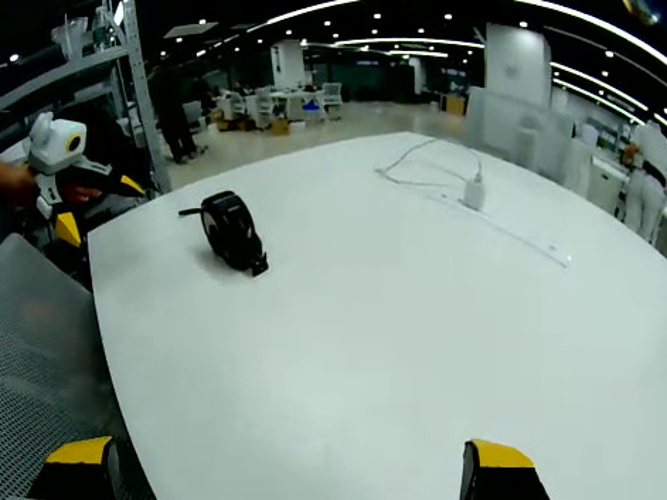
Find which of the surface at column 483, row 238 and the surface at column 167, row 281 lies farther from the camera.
the surface at column 483, row 238
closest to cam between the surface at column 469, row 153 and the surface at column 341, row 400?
the surface at column 341, row 400
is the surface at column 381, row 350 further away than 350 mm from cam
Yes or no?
no
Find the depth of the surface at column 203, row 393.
about 205 mm
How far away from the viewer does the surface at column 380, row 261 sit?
about 350 mm
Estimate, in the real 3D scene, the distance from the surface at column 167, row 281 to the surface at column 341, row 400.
about 258 mm
